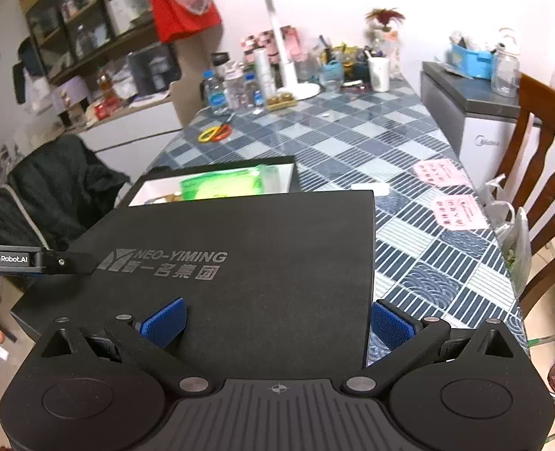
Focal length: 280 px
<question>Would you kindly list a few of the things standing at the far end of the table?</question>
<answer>Bottles, jars, a white mug and a lamp base</answer>
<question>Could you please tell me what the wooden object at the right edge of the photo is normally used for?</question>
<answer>Sitting on</answer>
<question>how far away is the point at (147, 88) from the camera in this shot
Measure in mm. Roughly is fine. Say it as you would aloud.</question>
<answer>one thousand one hundred twenty-four millimetres</answer>
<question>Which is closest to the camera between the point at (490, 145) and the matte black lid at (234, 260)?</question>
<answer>the matte black lid at (234, 260)</answer>
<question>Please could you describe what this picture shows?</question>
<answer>A robot gripper with blue pads is at a large dark panel printed with NEO-YIMING, in front of a cluttered table with a checkered patterned cover in a room.</answer>
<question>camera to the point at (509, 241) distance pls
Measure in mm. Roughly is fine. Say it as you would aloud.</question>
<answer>four hundred ninety-two millimetres</answer>
